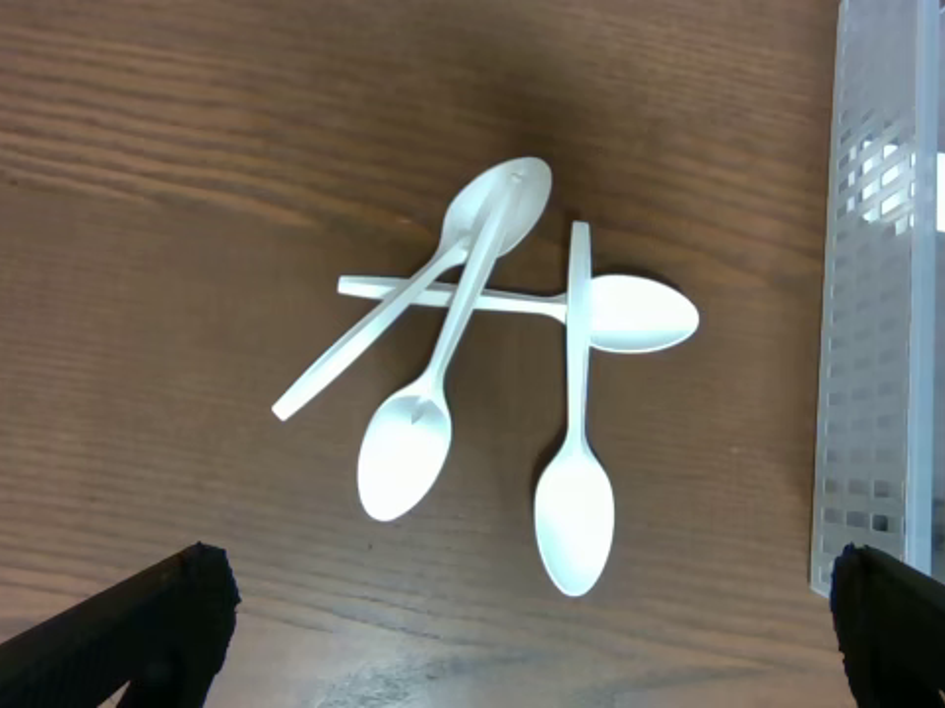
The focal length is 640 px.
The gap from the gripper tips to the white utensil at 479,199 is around 234 millimeters.
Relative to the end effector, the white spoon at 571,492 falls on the right.
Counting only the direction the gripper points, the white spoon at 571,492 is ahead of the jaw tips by 158 millimeters.
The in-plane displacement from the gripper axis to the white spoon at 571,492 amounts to 21 millimeters right and 108 millimeters down.
